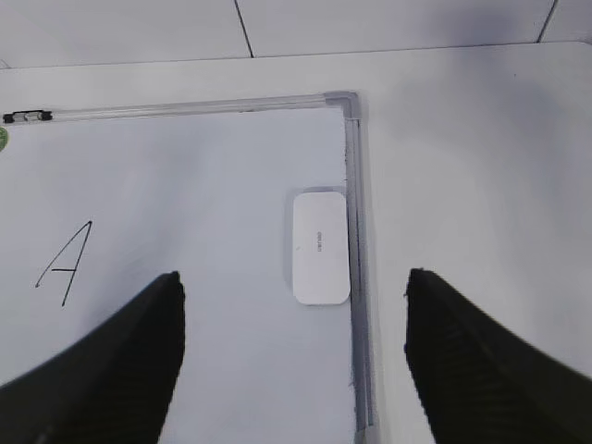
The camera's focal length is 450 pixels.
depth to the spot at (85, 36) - 67.4 cm
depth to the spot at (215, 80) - 67.7 cm
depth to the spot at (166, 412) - 10.8 cm
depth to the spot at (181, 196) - 58.8 cm
